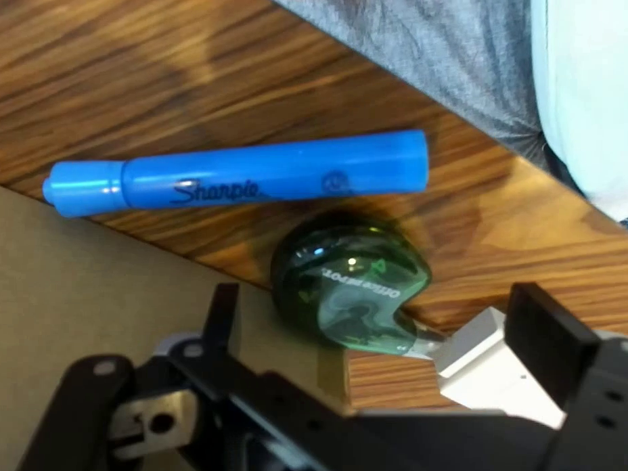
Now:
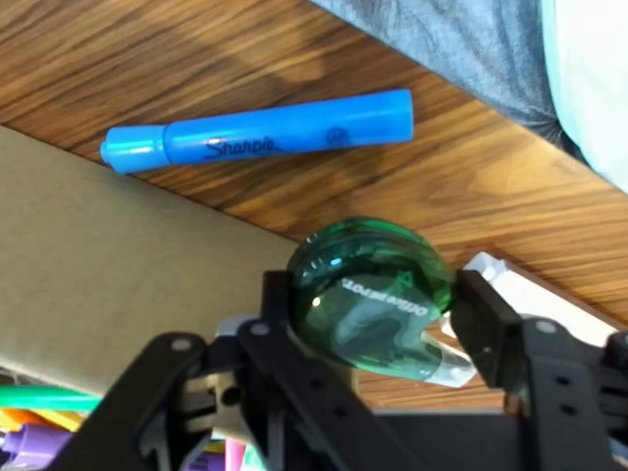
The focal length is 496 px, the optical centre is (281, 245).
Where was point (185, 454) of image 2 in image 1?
on the gripper
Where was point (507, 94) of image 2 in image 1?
[492, 105]
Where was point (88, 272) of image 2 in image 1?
[21, 356]
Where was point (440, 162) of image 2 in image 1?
[451, 213]
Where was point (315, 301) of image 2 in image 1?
hidden
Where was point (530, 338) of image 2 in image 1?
on the gripper
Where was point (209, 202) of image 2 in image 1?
[177, 249]
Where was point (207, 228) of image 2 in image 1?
[175, 282]
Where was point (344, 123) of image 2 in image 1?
[345, 168]
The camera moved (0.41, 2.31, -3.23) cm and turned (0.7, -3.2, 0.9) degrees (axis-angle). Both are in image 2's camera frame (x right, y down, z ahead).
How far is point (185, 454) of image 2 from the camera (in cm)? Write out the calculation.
In image 1: it moves with the camera, so can't triangulate
Estimated depth: about 11.3 cm
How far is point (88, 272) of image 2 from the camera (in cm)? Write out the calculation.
In image 1: (21, 356)
Lens distortion: small
With the camera's turn undone = (21, 356) rotated by (-0.7, 3.2, -0.9) degrees = (56, 363)
Parallax in y = 363 - 272 = 91 px
Pixels from centre = 363 - 245 = 118 px
Depth = (focal length * move down - pixels from centre * move ahead) / parallax = (496 * 2.31 - 118 * (-3.23)) / 91 = (1145.76 - (-381.14)) / 91 = 1526.9 / 91 = 16.8 cm
